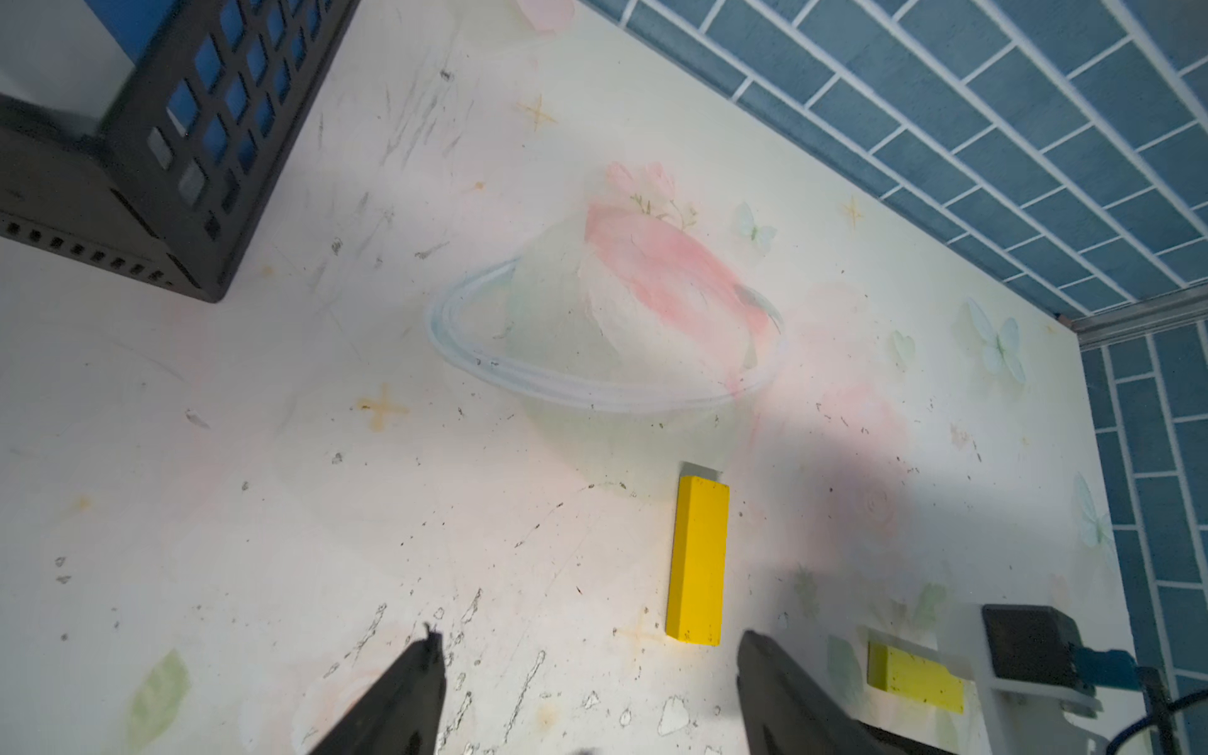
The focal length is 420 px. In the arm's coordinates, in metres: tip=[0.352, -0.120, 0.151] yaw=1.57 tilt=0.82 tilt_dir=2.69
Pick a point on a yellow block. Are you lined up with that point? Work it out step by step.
Yellow block: at (702, 509)
Going straight down, the gripper lands at: (476, 572)
Offset right in the picture ≈ 0.133 m
Offset up in the picture ≈ 0.030 m
Picture right, in the arm's axes = (cos(yaw), sin(yaw)) = (cos(1.57), sin(1.57)) = (0.001, 1.000)
Picture up, in the arm's axes = (-sin(yaw), cos(yaw)) = (-1.000, 0.001)
Move = offset right * picture right + offset up * picture up = 0.133 * (0.001, 1.000) + 0.030 * (-1.000, 0.001) = (-0.030, 0.133) m
Goal = tip + move = (0.352, -0.120) + (-0.030, 0.133) = (0.322, 0.013) m
Length of the move = sqrt((-0.030)^2 + 0.133^2) = 0.136 m
Lined up (within 0.02 m)? 0.136 >= 0.02, so no
